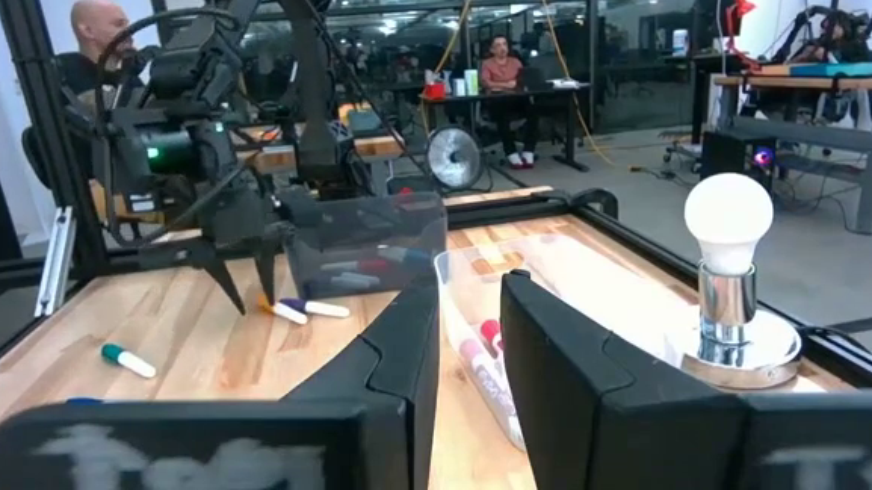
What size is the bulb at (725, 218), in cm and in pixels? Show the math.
True size ~ 7.0 cm
Edge pixels: (704, 262), (745, 178)
Size in the image = sqrt((745 - 704)**2 + (262 - 178)**2) = 93 px
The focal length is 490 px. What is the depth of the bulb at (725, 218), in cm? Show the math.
Distance from the camera = focal length * true size / size in the image = 490 * 7.0 / 93 = 36.9 cm
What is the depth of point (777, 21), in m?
3.474
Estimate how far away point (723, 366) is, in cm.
36.5
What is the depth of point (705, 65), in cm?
376.0
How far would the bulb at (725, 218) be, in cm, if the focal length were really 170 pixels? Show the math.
Distance from the camera = focal length * true size / size in the image = 170 * 7.0 / 93 = 12.8 cm
